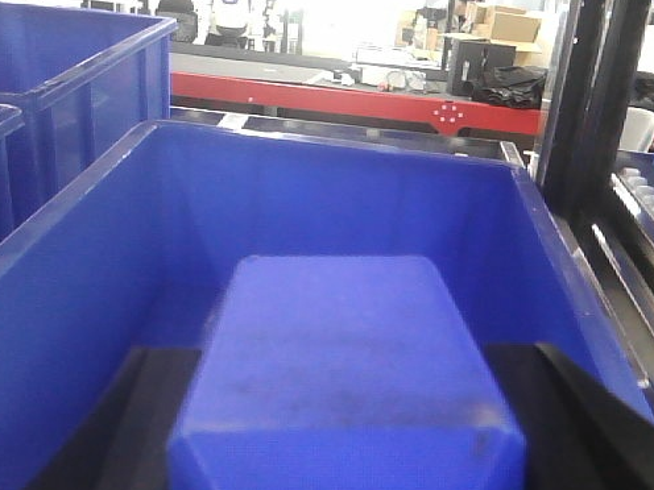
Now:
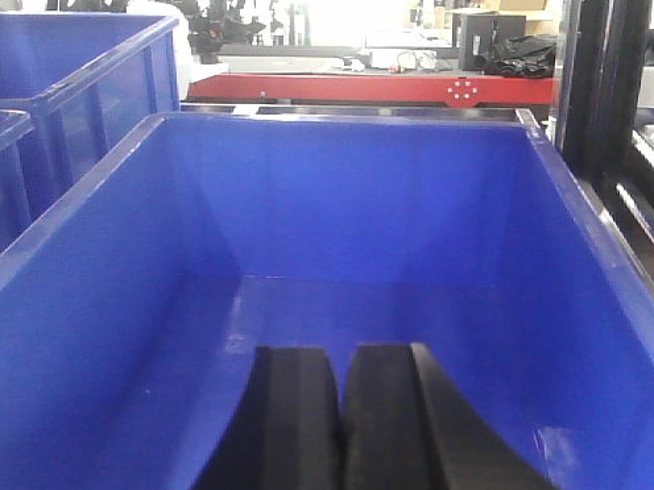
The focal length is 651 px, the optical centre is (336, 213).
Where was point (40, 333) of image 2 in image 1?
[18, 337]
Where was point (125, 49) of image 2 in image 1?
[121, 50]
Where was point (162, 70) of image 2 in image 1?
[155, 72]
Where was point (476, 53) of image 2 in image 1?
[465, 78]
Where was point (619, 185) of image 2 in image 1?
[594, 224]
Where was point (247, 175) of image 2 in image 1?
[234, 189]
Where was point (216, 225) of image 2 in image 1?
[199, 236]
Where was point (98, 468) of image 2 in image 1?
hidden
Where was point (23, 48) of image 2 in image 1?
[16, 38]
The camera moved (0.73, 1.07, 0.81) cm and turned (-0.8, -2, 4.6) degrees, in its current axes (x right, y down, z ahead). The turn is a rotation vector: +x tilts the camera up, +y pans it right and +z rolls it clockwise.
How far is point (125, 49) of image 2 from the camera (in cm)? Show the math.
Same point in image 1: (121, 50)
Lens distortion: small
Corrected for the turn = (121, 50) rotated by (0.8, 2, -4.6) degrees = (133, 59)
Shift in y = 59 − 49 = 10 px
Pixels from centre = 59 − 213 = -154 px
Depth = (focal length × move down − pixels from centre × move ahead) / shift = (651 × 1.07 − (-154) × 0.81) / 10 = (696.57 − (-124.74)) / 10 = 821.31 / 10 = 82.1 cm
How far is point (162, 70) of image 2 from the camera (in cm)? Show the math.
Same point in image 1: (155, 72)
Lens distortion: small
Corrected for the turn = (155, 72) rotated by (0.8, 2, -4.6) degrees = (168, 78)
Shift in y = 78 − 70 = 8 px, too small to triangulate
Depth ≈ 98.1 cm
